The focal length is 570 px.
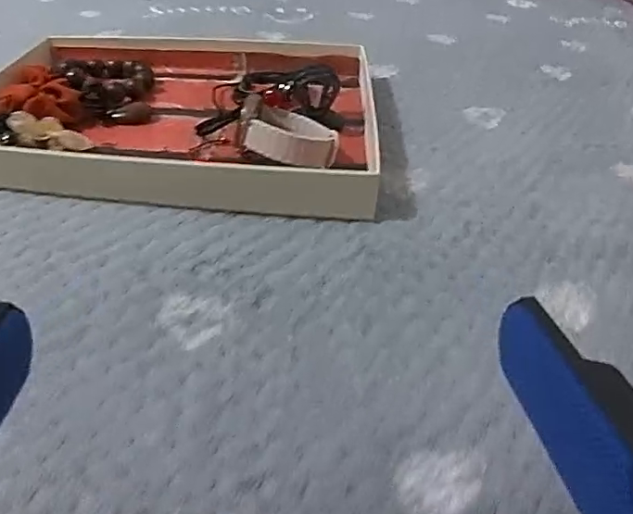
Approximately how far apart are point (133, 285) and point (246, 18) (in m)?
0.518

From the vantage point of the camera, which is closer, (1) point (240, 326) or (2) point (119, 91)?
(1) point (240, 326)

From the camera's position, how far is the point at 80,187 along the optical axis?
352 mm

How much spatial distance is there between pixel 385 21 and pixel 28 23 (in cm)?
50.7

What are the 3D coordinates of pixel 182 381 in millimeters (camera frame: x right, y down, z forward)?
(-60, 59, 255)

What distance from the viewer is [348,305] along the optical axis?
0.985ft

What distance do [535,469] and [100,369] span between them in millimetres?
197

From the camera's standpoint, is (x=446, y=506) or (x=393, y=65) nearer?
(x=446, y=506)

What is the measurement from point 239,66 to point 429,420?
16.18 inches

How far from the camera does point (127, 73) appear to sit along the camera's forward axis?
0.509m

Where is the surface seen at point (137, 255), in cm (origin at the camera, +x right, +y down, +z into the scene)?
(-10.2, 0.1, 31.9)

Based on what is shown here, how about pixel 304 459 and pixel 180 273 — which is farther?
pixel 180 273

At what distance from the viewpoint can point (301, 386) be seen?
0.258 m

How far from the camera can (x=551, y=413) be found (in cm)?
9.6

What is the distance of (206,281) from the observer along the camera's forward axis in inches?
12.12

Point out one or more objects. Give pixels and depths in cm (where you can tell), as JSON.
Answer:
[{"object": "tray", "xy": [150, 188], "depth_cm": 34.9}, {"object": "white band", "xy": [294, 140]}]

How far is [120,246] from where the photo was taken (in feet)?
1.060

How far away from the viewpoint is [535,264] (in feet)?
1.065
